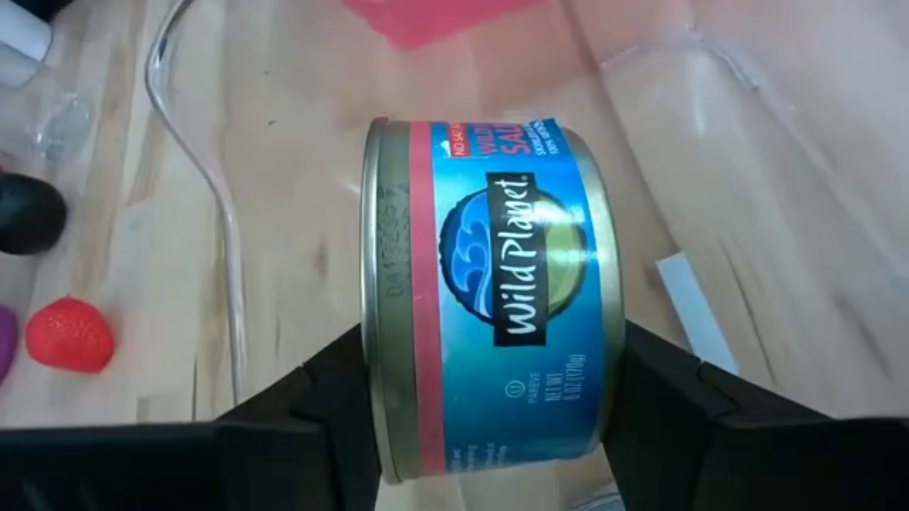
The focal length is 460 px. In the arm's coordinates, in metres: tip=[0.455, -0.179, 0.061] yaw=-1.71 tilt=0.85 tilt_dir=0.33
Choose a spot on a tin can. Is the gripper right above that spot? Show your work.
Tin can: pixel (490, 300)
Going straight down, the gripper lands at: (496, 329)
Gap right in the image ~ 0.011 m
Gap up in the image ~ -0.002 m
Image right, in the arm's axes = (cos(yaw), sin(yaw)) = (cos(-1.71), sin(-1.71)) = (-0.139, -0.990)
Image up, in the arm's axes = (-sin(yaw), cos(yaw)) = (0.990, -0.139)
Move = gap right * image right + gap up * image up = 0.011 * (-0.139, -0.990) + (-0.002) * (0.990, -0.139) = (-0.004, -0.011) m
New position = tip + move = (0.455, -0.179) + (-0.004, -0.011) = (0.451, -0.190) m
Length of the move = sqrt((-0.004)**2 + (-0.011)**2) = 0.012 m
Lined up (within 0.02 m)? 0.012 < 0.02, so yes
